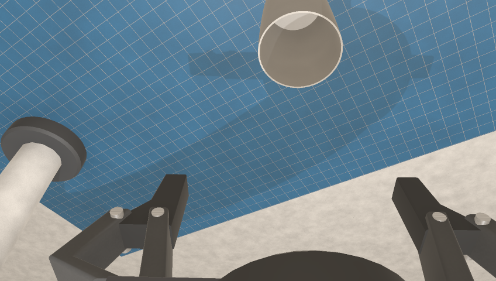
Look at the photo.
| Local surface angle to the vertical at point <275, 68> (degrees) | 1 |
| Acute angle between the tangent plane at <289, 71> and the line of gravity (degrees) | 1 |
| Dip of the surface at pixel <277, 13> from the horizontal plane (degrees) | 90 |
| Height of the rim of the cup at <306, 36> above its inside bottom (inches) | 3.3 |
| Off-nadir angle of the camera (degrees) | 42 |
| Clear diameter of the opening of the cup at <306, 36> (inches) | 2.1 |
